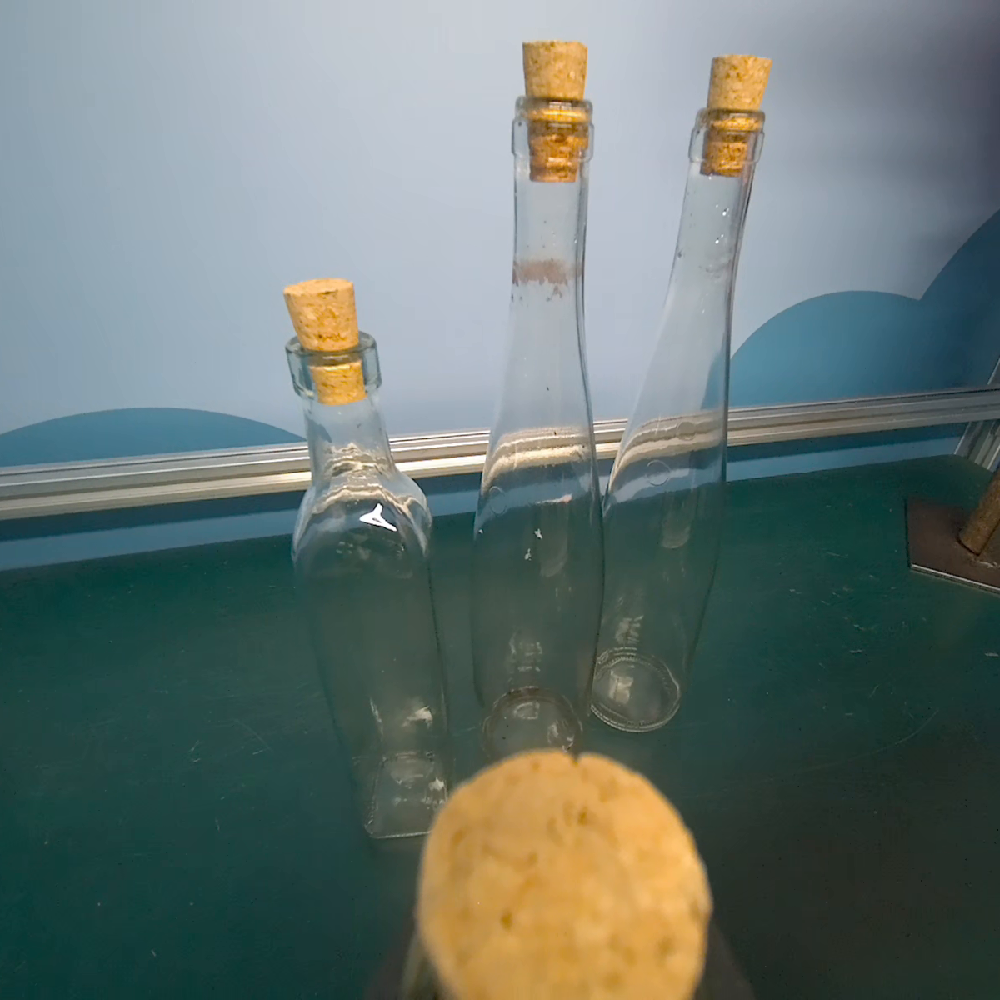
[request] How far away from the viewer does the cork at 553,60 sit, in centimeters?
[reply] Roughly 17.6 cm.
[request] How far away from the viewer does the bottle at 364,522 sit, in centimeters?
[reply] Roughly 20.8 cm.
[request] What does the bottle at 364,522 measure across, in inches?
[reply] Roughly 2.0 in.
